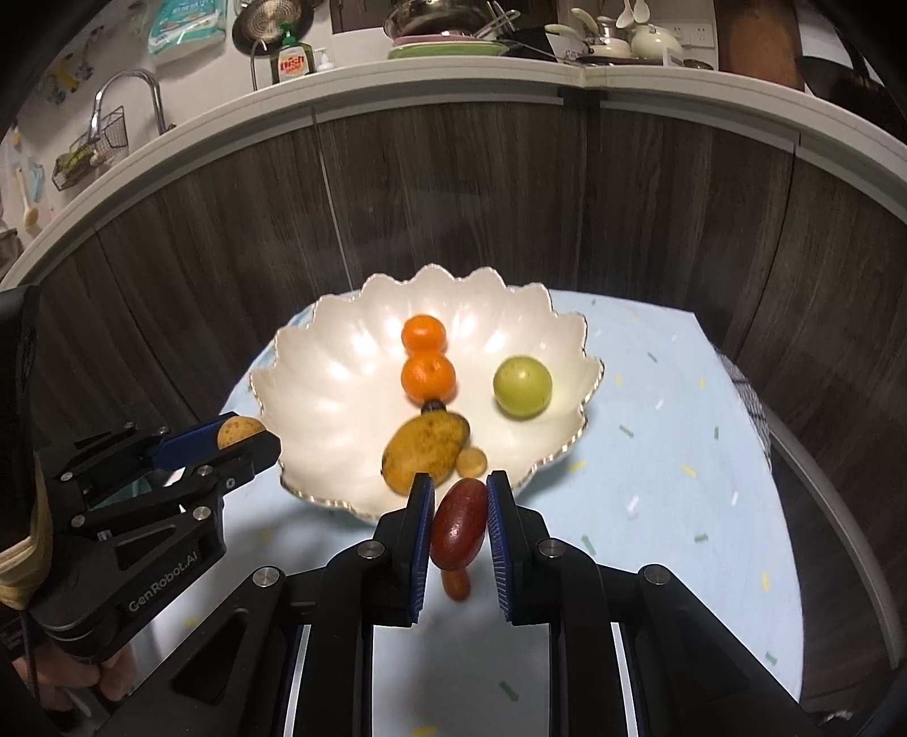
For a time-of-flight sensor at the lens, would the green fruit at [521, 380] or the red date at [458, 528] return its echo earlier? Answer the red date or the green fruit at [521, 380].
the red date
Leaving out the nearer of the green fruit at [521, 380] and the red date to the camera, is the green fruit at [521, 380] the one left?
yes
